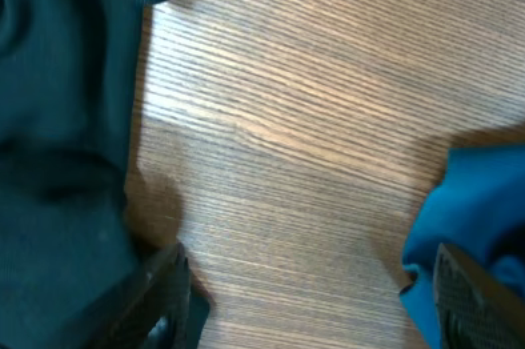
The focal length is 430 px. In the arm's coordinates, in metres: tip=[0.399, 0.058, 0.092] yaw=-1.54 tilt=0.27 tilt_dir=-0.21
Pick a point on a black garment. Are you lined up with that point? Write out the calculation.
Black garment: pixel (8, 137)
Going straight down, the gripper lands at: (297, 141)
Gap right in the image ≈ -0.118 m
Gap up in the image ≈ 0.006 m
Image right, in the arm's axes = (cos(yaw), sin(yaw)) = (cos(-1.54), sin(-1.54)) = (0.031, -1.000)
Image up, in the arm's axes = (-sin(yaw), cos(yaw)) = (1.000, 0.031)
Move = gap right × image right + gap up × image up = -0.118 × (0.031, -1.000) + 0.006 × (1.000, 0.031) = (0.002, 0.118) m
Goal = tip + move = (0.399, 0.058) + (0.002, 0.118) = (0.401, 0.176) m
Distance to move = √(0.002² + 0.118²) = 0.118 m
Lined up (within 0.02 m)? 0.118 ≥ 0.02, so no
